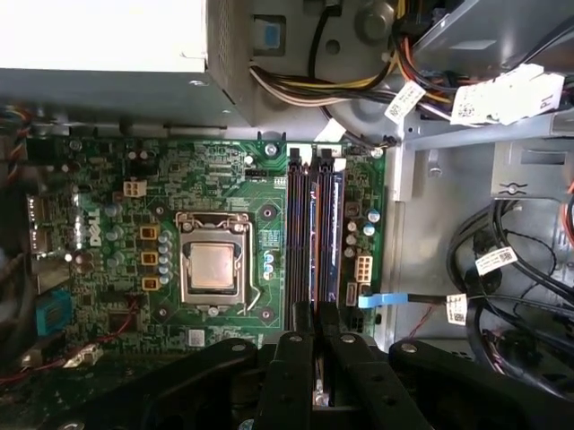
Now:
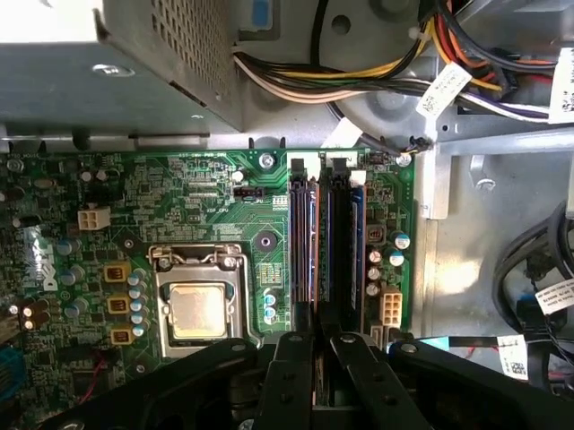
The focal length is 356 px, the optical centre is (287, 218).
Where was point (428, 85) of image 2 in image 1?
[394, 96]
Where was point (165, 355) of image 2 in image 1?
[183, 300]
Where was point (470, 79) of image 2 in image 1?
[424, 93]
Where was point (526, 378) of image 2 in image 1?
[463, 324]
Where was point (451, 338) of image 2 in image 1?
[410, 295]
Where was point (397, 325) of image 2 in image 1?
[368, 282]
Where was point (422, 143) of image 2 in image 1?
[392, 141]
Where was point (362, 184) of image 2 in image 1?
[343, 169]
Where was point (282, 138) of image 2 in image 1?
[284, 132]
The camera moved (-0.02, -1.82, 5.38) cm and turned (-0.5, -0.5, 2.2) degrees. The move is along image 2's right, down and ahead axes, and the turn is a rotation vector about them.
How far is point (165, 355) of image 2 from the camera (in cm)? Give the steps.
Same point in image 1: (183, 300)
Lens distortion: small
Without the rotation = (183, 300) rotated by (0.5, 0.5, -2.2) degrees = (190, 300)
Parallax in y = 300 − 355 = -55 px
Pixels from centre = 300 − 218 = 82 px
Depth = (focal length × move down − pixels from centre × move ahead) ÷ parallax = (356 × (-1.82) − 82 × 5.38) ÷ (-55) = (-647.92 − 441.16) ÷ (-55) = -1089.08 ÷ (-55) = 19.8 cm
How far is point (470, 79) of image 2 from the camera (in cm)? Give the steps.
Same point in image 1: (424, 93)
Lens distortion: small
Without the rotation = (424, 93) rotated by (0.5, 0.5, -2.2) degrees = (423, 84)
Parallax in x = 423 − 470 = -47 px
Pixels from centre = 423 − 287 = 136 px
Depth = (focal length × move right − pixels from centre × move ahead) ÷ parallax = (356 × (-0.02) − 136 × 5.38) ÷ (-47) = (-7.12 − 731.68) ÷ (-47) = -738.8 ÷ (-47) = 15.7 cm
